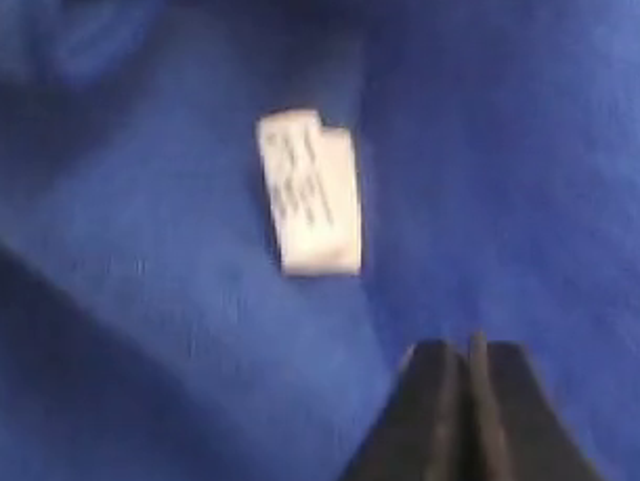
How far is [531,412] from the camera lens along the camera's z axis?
0.097 meters

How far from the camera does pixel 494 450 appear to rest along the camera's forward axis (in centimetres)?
9.1

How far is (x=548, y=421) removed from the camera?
96mm

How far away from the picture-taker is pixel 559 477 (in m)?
0.086

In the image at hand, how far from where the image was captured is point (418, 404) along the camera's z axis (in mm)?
100

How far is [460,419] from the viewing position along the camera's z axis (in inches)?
3.86
